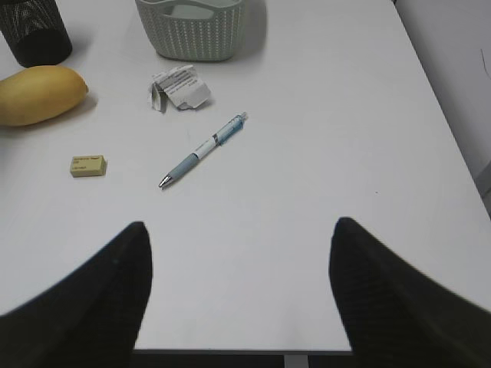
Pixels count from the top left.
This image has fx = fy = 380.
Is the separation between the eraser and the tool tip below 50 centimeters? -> yes
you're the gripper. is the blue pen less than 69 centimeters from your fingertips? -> yes
